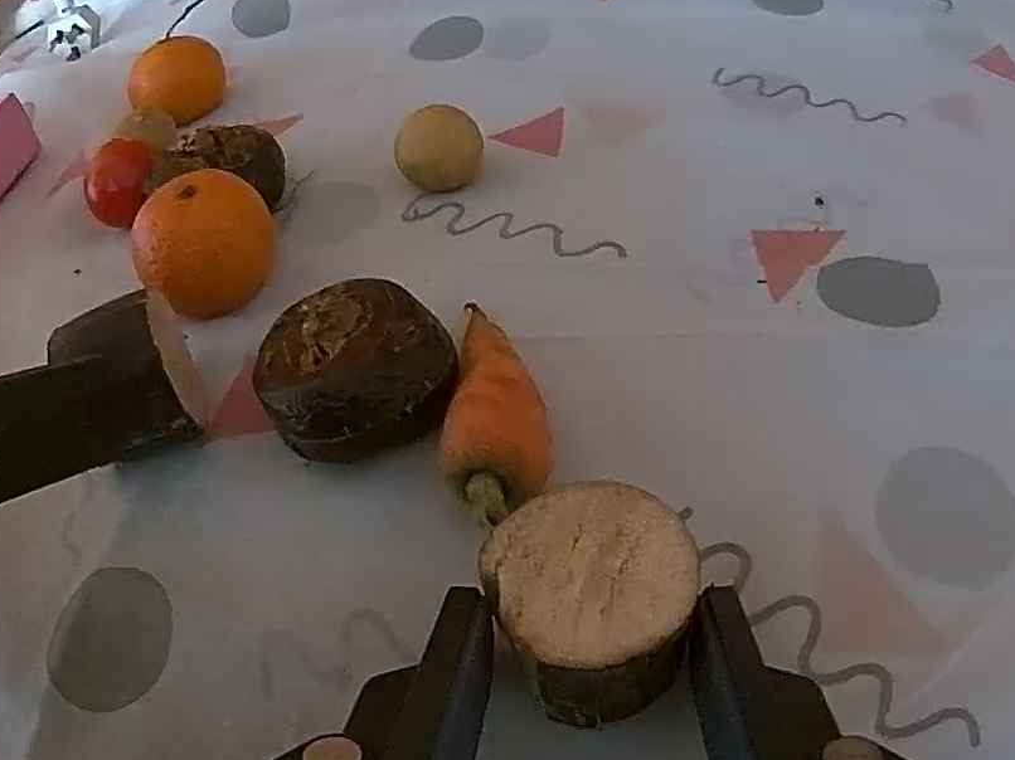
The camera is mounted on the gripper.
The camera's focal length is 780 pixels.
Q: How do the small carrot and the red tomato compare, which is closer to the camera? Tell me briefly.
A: Looks like the small carrot.
